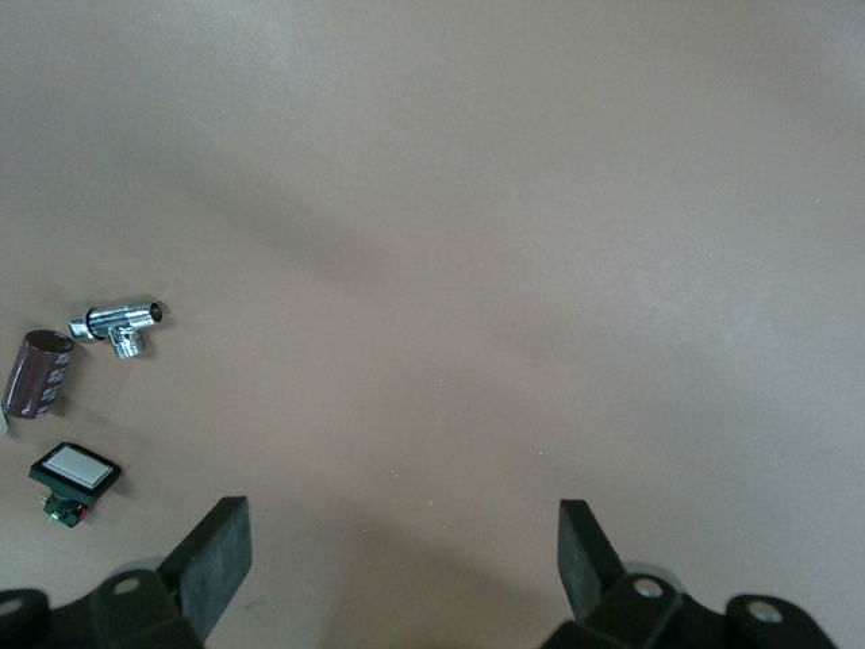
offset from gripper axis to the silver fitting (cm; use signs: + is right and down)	[-21.1, -4.8]
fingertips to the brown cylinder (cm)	33.6
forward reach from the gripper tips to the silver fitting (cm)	20.5
